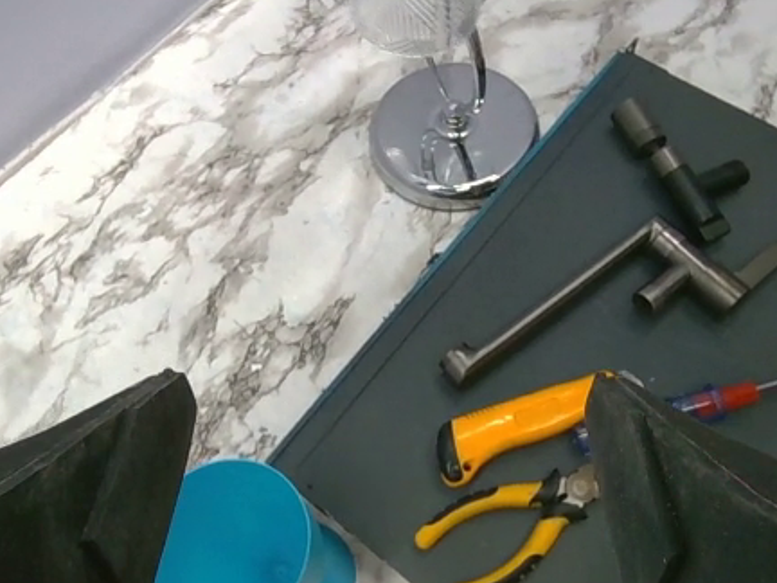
Is the tool tip left of the blue cup? (yes/no)
No

How far from the camera would you say the orange utility knife is? Use m.
0.445 m

By how much, and which way, is the orange utility knife off to the side of the gripper? Use m.
Right 0.080 m

Given the gripper's current pointing direction, how far ahead of the fingertips is the blue cup? Use m.
0.063 m

